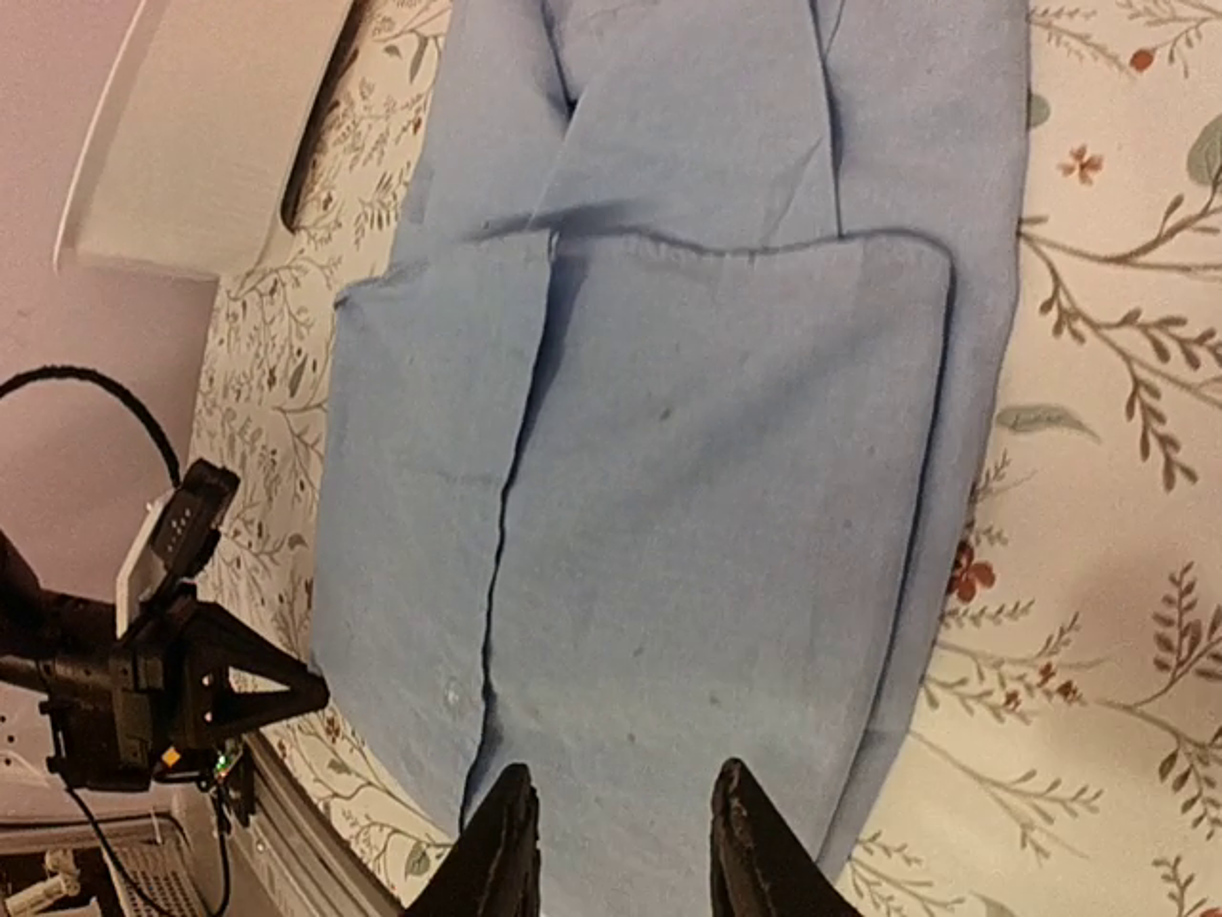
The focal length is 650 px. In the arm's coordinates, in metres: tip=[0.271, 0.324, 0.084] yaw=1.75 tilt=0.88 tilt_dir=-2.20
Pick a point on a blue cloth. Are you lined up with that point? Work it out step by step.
Blue cloth: pixel (652, 453)
Going straight down, the gripper lands at: (803, 701)
Offset right in the image ≈ -0.038 m
Offset up in the image ≈ 0.064 m
Image right, in the arm's axes = (cos(yaw), sin(yaw)) = (cos(1.75), sin(1.75)) = (-0.178, 0.984)
Image up, in the arm's axes = (-sin(yaw), cos(yaw)) = (-0.984, -0.178)
Move = offset right × image right + offset up × image up = -0.038 × (-0.178, 0.984) + 0.064 × (-0.984, -0.178) = (-0.056, -0.049) m
New position = tip + move = (0.271, 0.324) + (-0.056, -0.049) = (0.215, 0.275) m
Distance to move = √((-0.056)² + (-0.049)²) = 0.074 m
Lined up (within 0.02 m)? 0.074 ≥ 0.02, so no
